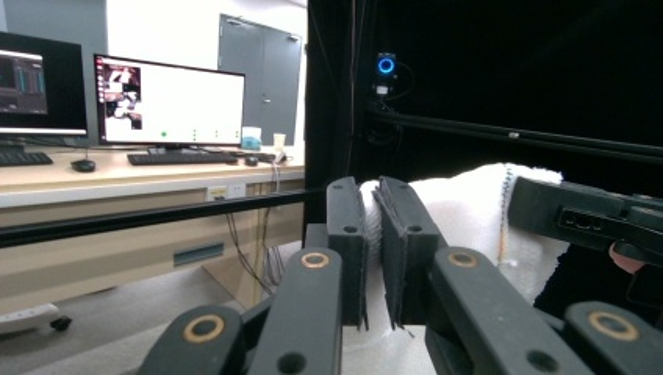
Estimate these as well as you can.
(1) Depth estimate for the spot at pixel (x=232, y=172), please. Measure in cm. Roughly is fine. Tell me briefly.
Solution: Along the camera's viewing axis, the spot at pixel (x=232, y=172) is 142 cm out.
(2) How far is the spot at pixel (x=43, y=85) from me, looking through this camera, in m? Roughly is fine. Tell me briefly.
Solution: From the viewpoint of this photo, the spot at pixel (x=43, y=85) is 1.25 m away.
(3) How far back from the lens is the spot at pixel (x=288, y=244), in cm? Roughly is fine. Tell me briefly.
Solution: The spot at pixel (x=288, y=244) lies at roughly 178 cm from the camera.
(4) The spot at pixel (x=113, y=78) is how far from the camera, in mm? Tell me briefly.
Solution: The distance between the lens and the spot at pixel (x=113, y=78) is 1347 mm.
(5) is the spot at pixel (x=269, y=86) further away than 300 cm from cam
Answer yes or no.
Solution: Yes
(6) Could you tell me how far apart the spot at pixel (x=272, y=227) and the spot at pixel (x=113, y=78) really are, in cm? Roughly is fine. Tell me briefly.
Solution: distance from the spot at pixel (x=272, y=227) to the spot at pixel (x=113, y=78) is roughly 91 cm
